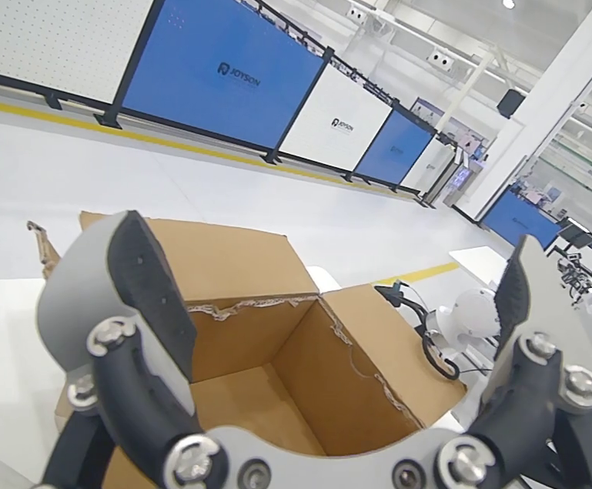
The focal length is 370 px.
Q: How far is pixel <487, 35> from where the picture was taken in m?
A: Approximately 7.19 metres.
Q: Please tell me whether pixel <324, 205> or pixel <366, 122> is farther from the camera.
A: Pixel <366, 122>.
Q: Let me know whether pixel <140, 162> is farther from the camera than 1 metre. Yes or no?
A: Yes.
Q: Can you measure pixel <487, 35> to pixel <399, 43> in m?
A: Approximately 1.91 metres.
